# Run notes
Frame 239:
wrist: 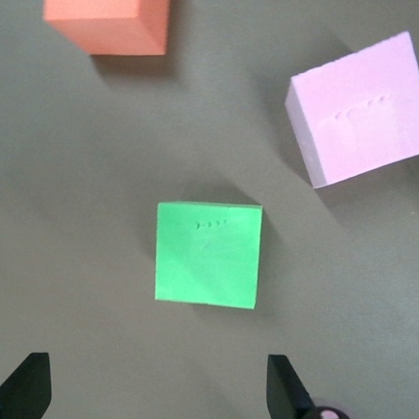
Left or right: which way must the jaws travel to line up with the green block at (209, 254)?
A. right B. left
A
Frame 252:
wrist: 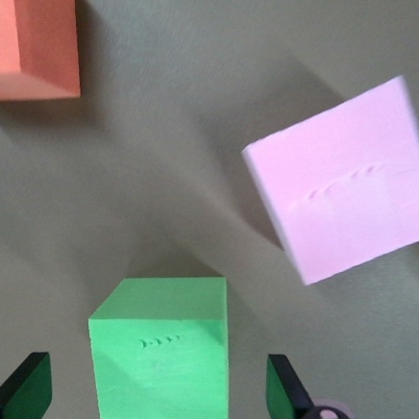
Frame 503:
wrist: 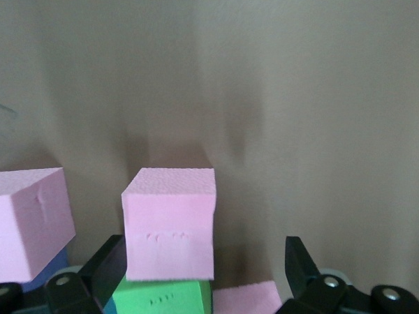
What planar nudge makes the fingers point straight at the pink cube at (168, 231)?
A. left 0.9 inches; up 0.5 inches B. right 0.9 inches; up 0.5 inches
A
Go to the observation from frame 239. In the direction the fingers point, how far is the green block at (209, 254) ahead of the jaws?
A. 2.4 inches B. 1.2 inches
A
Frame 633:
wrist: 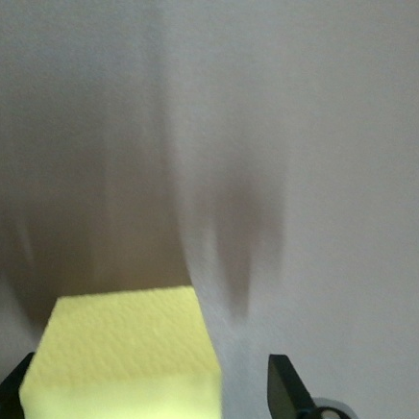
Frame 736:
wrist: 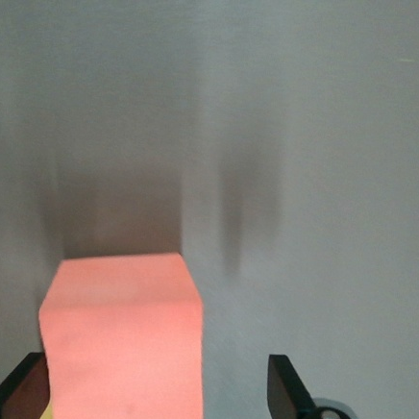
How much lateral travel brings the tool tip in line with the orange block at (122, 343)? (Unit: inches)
Left 0.5 inches.
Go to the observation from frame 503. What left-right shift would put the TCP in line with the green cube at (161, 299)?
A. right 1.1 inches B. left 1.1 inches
B
